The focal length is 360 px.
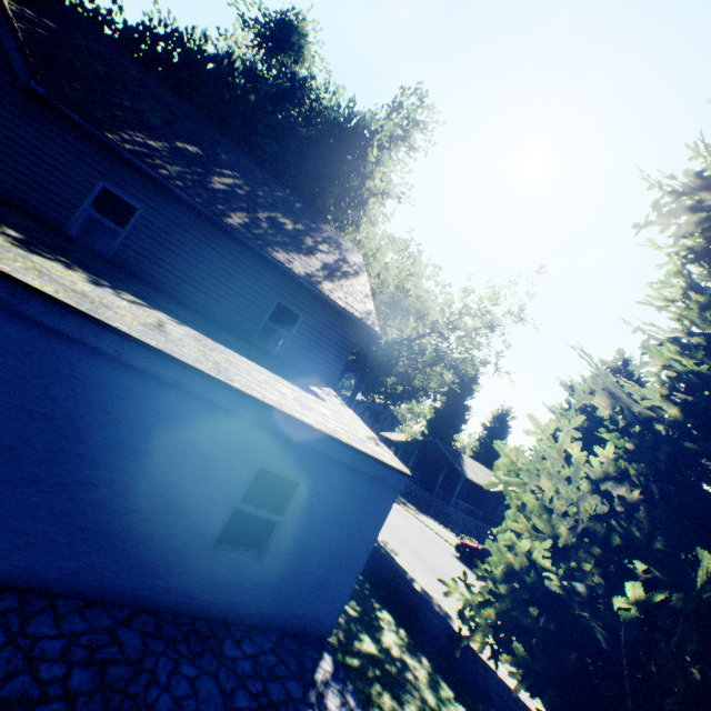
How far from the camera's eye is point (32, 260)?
16.7ft

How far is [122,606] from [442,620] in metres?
7.12

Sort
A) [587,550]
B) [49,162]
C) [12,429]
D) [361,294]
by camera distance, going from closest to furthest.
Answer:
1. [12,429]
2. [587,550]
3. [49,162]
4. [361,294]

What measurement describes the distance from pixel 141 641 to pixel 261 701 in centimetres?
179

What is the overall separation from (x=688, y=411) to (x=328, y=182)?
69.1 ft

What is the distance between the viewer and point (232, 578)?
5.86 metres

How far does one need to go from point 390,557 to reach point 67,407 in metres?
9.57

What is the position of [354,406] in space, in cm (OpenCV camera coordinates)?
(-11, 972, 6838)

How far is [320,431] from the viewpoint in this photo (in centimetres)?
626

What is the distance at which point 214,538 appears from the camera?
5.65m

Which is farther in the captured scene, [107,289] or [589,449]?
[589,449]

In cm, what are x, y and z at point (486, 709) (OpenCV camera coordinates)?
(189, 512, 515)

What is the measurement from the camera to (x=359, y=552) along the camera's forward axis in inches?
277

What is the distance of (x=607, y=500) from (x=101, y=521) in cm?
699

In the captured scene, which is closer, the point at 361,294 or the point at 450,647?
the point at 450,647

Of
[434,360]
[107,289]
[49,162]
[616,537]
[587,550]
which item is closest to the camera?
[616,537]

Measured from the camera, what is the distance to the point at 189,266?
9609 mm

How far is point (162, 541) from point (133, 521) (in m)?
0.54

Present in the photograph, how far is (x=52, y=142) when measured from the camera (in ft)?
26.4

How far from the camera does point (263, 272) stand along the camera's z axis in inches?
416

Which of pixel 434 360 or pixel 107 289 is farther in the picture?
pixel 434 360

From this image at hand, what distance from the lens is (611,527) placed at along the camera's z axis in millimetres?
5043

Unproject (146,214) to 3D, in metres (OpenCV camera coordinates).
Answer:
(-5.32, -3.57, 9.03)
